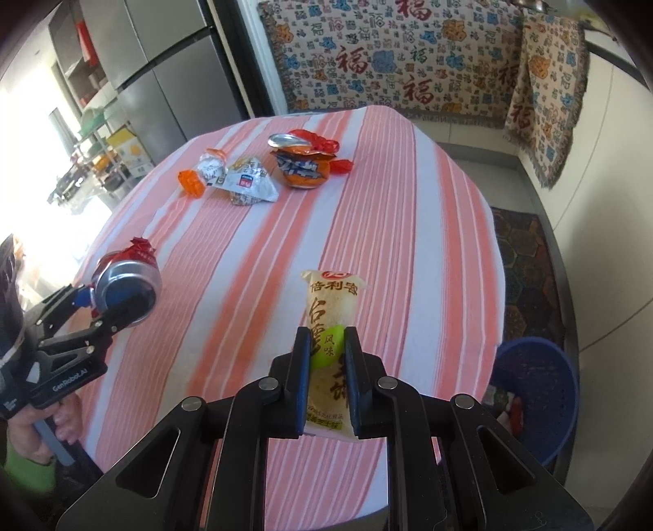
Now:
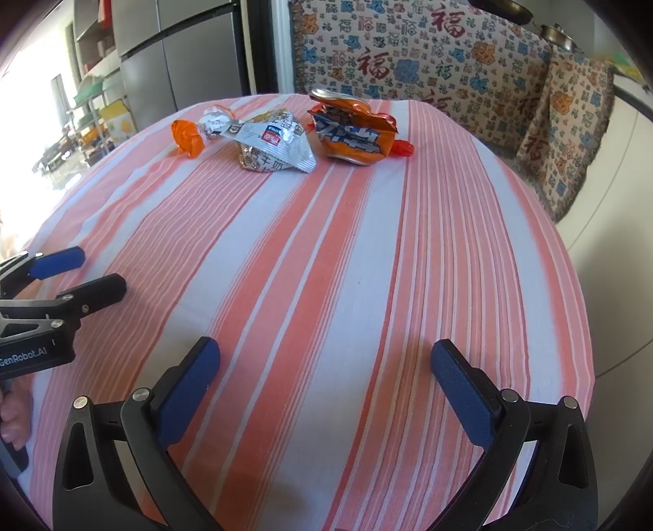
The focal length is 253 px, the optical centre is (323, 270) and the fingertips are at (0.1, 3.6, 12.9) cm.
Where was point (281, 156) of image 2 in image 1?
[254, 194]
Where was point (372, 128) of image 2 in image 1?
[313, 160]
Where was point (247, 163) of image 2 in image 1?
[235, 200]
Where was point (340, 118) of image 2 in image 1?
[291, 157]
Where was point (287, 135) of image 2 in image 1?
[256, 179]
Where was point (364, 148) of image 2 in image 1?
[311, 175]
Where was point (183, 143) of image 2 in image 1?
[189, 188]
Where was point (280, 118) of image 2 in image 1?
[249, 166]
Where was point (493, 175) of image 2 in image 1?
[423, 171]
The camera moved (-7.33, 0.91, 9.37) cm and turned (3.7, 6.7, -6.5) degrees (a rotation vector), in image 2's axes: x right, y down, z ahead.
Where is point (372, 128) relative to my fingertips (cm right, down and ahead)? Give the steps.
Match in image 1: (313, 160)
Lens distortion: too large to triangulate
Estimated depth ≈ 18.6 cm
Right of the camera ≈ 4.1 cm
Down from the camera ≈ -12.0 cm
From the fingertips = (right, down, depth) - fingertips = (4.1, -12.0, 18.6) - (0.1, 3.6, 12.9) = (4.0, -15.6, 5.7) cm
If I closed now, would that point be between the fingertips? no
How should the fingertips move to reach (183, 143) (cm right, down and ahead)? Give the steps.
Match in image 1: (189, 188)
Lens distortion: too large to triangulate
Estimated depth ≈ 21.1 cm
Right of the camera ≈ -14.8 cm
Down from the camera ≈ -13.3 cm
From the fingertips = (right, down, depth) - fingertips = (-14.8, -13.3, 21.1) - (0.1, 3.6, 12.9) = (-14.9, -16.9, 8.2) cm
If I closed now, would that point be between the fingertips? no
